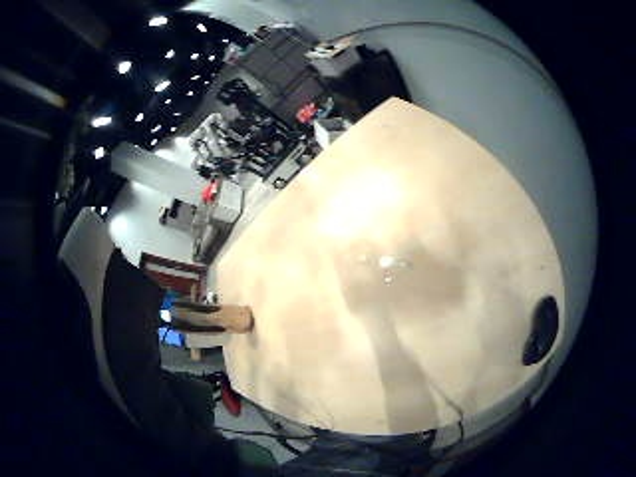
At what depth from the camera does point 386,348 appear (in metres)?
0.16

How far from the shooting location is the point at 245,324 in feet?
1.03

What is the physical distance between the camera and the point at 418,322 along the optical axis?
0.501 feet

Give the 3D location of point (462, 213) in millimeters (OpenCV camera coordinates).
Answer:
(195, -5, 164)

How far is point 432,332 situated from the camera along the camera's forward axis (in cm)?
13.6

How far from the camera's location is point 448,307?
13.7 centimetres

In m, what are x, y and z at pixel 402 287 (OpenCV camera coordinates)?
(0.112, 0.096, 0.184)

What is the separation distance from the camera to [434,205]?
0.19m

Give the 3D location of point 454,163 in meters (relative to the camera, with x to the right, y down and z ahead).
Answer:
(0.210, -0.084, 0.184)

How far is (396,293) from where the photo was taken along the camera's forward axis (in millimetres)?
186

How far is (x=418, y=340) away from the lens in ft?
0.47

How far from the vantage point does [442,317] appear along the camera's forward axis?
13.7 centimetres
